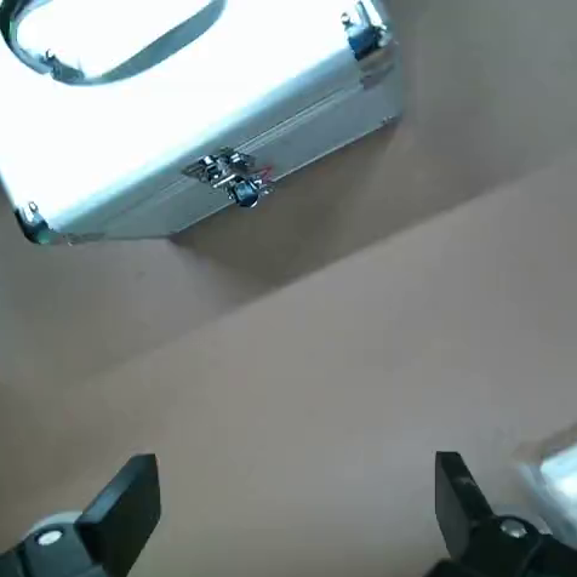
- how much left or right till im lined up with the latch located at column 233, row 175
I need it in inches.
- Left 2.0in.
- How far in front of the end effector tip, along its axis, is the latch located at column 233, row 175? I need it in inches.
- 6.1in.
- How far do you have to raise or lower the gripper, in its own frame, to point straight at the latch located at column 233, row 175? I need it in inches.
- Up 4.4in.
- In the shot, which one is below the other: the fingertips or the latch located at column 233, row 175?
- The fingertips.
